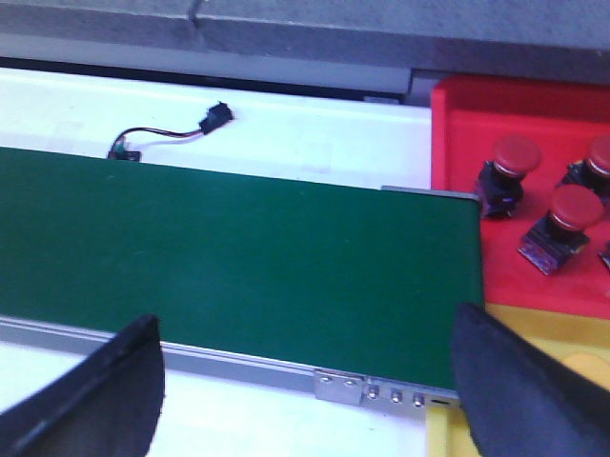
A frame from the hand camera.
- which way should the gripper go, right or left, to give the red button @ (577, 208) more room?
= left
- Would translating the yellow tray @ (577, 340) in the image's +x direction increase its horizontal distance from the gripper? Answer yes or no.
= Yes.
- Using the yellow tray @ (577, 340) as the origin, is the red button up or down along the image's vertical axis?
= up
